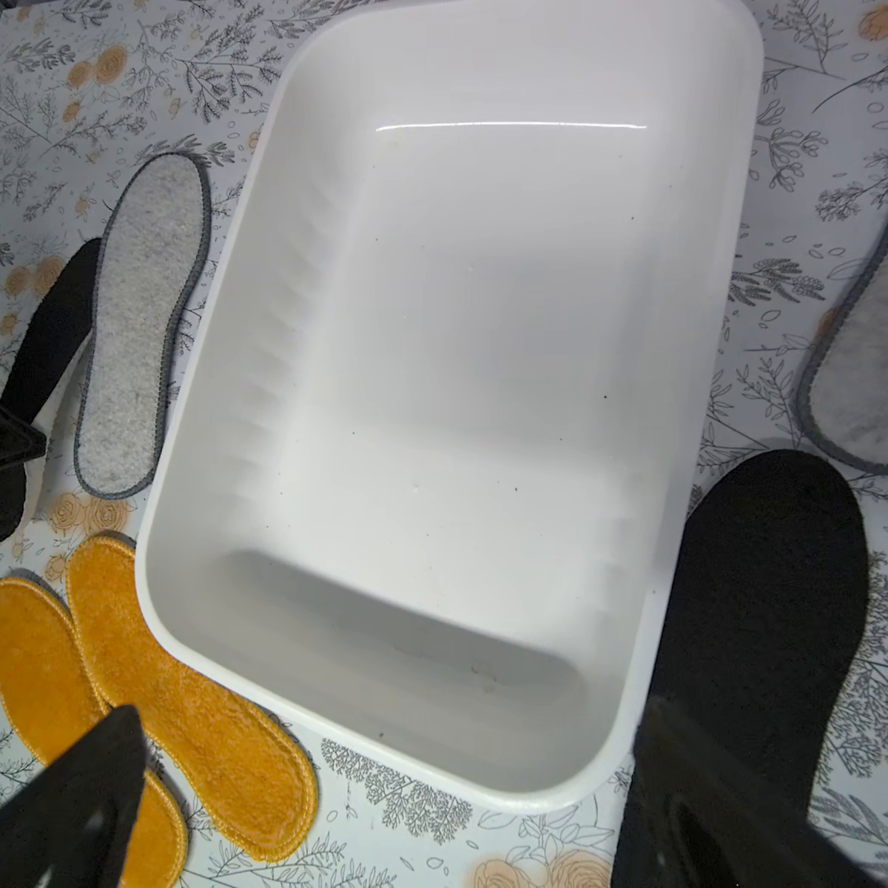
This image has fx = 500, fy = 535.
If the arm must grab whichever item is horizontally nearer the left edge of the image, which does it take, the black insole seen at [766, 615] or the light grey felt insole seen at [154, 238]?
the light grey felt insole
In an image editor, if I drag the gripper horizontally until it overlaps the black insole seen at [766, 615], which direction, right or left, do I drag?
right
If the hand sits mid-frame, which side of it, left or right, has less room to spare because of the light grey felt insole seen at [154, 238]?
left
If the light grey felt insole seen at [154, 238] and the black insole seen at [766, 615] were towed in a line straight toward the camera, would the light grey felt insole seen at [154, 238] be in front?
no
